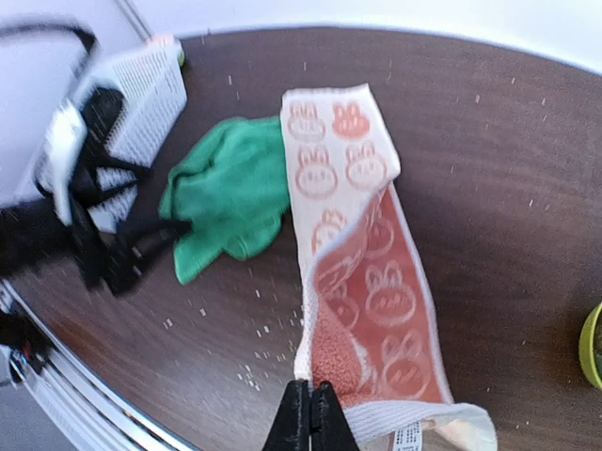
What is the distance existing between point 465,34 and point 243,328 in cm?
58.8

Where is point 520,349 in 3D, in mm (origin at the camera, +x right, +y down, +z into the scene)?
(217, 128, 254)

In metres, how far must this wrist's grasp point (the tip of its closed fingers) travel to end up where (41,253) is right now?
0.210

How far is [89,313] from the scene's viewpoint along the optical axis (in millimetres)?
393

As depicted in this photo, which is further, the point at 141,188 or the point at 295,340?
the point at 141,188

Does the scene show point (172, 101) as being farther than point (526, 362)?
Yes

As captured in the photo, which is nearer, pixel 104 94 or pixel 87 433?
pixel 104 94

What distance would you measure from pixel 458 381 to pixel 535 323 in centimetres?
10.2

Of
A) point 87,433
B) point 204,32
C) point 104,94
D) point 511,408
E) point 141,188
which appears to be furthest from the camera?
point 204,32

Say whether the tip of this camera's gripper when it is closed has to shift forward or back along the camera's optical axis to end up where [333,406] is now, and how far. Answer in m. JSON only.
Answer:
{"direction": "back", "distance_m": 0.018}

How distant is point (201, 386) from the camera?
316 millimetres

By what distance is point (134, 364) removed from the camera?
345 millimetres

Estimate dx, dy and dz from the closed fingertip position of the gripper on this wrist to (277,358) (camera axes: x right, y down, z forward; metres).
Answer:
(-0.032, 0.087, 0.221)

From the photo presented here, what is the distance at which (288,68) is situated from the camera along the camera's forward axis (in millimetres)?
500

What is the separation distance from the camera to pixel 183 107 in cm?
52.4

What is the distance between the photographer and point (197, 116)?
0.503 meters

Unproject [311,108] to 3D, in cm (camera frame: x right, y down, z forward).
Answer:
(0.8, -15.5, 41.2)

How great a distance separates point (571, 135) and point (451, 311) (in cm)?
31.4

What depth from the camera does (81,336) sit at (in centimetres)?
38.0

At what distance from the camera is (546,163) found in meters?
0.324

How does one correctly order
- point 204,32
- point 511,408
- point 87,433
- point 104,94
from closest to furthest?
1. point 104,94
2. point 511,408
3. point 87,433
4. point 204,32

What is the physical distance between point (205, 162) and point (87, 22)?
59.7 centimetres

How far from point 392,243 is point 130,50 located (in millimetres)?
852

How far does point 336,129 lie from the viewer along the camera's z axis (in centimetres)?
39.9

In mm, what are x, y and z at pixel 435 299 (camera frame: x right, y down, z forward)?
(131, 77, 300)

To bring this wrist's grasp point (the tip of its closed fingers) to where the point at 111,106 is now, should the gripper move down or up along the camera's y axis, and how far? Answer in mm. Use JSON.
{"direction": "up", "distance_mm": 128}

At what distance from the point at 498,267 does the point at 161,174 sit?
48.1 cm
